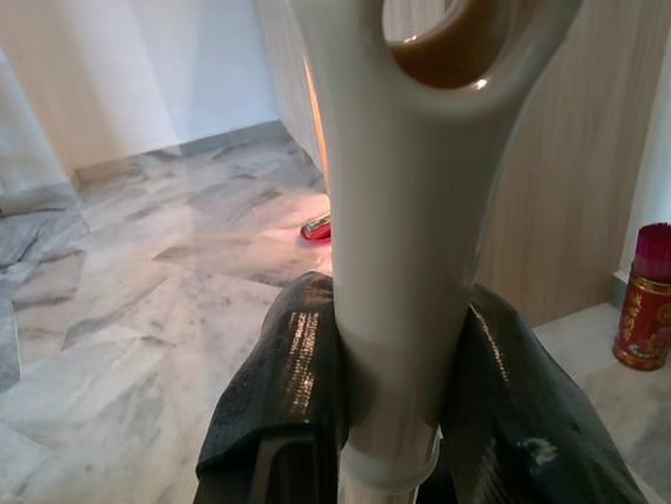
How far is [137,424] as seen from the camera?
1.05m

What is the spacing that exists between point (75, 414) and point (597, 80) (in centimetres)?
127.7

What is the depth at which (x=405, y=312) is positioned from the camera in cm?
6.5

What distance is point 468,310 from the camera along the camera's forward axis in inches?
3.01

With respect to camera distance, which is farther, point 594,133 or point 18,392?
point 18,392

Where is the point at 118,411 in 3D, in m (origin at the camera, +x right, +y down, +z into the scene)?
(-0.489, 0.360, 1.089)

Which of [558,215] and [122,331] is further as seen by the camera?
[122,331]

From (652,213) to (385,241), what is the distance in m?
1.11

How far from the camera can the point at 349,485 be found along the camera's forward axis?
0.331 ft

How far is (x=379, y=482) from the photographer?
0.10m

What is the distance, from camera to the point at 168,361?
1202 millimetres

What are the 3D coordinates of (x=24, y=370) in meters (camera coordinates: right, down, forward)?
(-0.803, 0.306, 1.261)

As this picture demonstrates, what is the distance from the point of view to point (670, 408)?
0.87 meters

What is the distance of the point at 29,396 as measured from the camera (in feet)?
3.86

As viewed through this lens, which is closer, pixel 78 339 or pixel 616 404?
pixel 616 404

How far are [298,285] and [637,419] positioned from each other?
1.01 m

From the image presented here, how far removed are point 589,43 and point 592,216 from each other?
1.141ft
